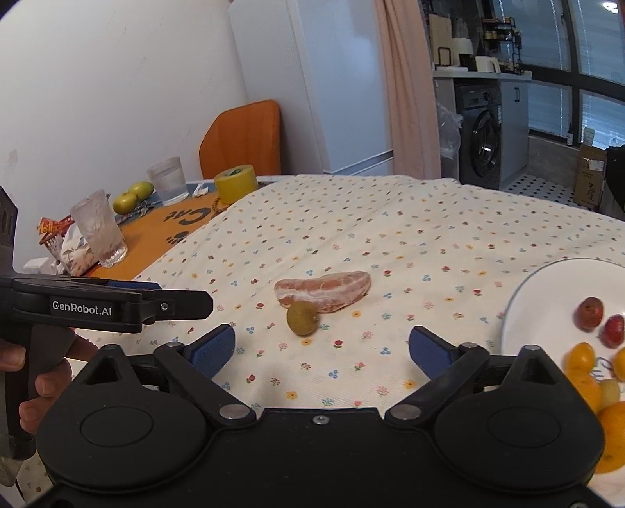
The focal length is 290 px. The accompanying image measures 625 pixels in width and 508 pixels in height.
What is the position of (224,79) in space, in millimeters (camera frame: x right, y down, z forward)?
(-445, -821, 1102)

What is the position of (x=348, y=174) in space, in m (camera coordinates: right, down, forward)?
(0.100, -0.310, 1.046)

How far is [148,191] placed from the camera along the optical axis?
0.719 metres

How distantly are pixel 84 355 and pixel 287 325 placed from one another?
172mm

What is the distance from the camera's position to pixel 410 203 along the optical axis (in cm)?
37.1

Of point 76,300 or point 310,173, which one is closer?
point 76,300

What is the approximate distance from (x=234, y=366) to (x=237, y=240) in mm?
209

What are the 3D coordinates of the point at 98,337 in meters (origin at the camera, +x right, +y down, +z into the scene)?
(-0.267, 0.095, 0.266)

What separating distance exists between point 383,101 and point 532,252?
3.170ft

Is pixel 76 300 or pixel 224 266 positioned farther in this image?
pixel 224 266

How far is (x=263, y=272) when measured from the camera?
0.315m

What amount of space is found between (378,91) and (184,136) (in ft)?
2.794

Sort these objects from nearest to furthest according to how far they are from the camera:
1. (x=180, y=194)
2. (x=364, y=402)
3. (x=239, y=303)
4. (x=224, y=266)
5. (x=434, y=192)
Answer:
(x=364, y=402) → (x=239, y=303) → (x=224, y=266) → (x=434, y=192) → (x=180, y=194)

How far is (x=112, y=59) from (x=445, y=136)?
158.0 centimetres

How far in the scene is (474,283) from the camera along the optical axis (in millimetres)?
235

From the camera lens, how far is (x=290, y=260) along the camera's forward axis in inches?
12.84

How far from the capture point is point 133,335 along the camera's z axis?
0.853 ft

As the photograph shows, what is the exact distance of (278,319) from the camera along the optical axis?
0.825 ft

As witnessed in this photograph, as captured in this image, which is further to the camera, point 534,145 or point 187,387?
point 534,145

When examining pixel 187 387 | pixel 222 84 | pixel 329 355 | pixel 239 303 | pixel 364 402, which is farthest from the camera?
pixel 222 84

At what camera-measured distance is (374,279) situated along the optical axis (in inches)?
10.62

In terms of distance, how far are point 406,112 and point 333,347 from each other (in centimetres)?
108.8

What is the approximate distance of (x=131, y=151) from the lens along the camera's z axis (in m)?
0.996
